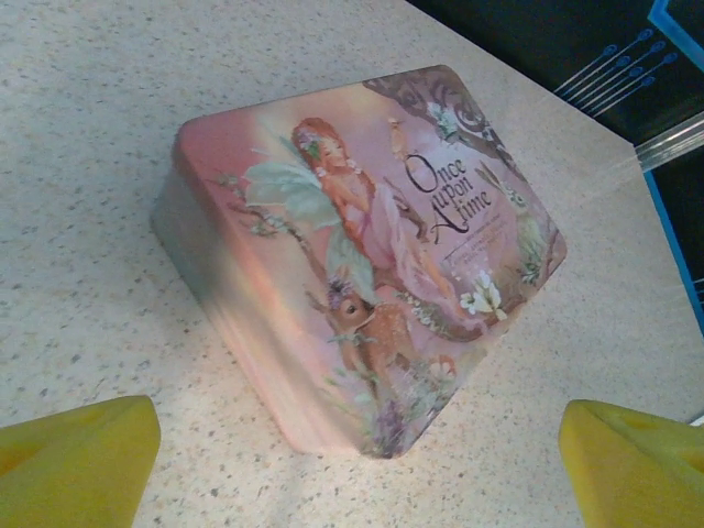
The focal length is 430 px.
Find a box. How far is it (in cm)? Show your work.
Position in the image: (355, 230)
Opposite edges: (273, 102), (457, 388)
Span in the image = √((457 - 273)² + (388 - 102)²) = 340 px
Actual span ≈ 17.5 cm
Depth = focal length × actual span / span in the image = 430 × 17.5 / 340 = 22.1 cm
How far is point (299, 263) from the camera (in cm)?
19.4
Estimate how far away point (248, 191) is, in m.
0.193
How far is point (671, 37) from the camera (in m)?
0.595
